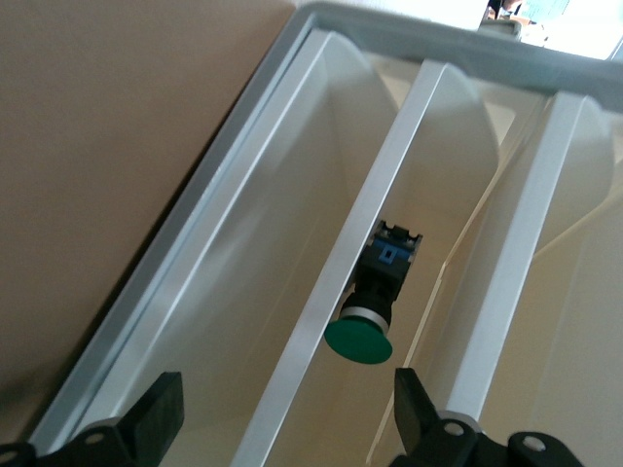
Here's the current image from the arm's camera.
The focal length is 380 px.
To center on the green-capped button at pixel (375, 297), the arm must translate right.
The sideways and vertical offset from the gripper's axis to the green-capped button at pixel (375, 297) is 4.5 centimetres to the right and 2.3 centimetres up.
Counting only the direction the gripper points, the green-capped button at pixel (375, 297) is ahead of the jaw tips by 5.7 centimetres.
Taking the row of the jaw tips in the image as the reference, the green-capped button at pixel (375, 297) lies above it.
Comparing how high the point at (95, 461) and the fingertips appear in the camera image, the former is lower.
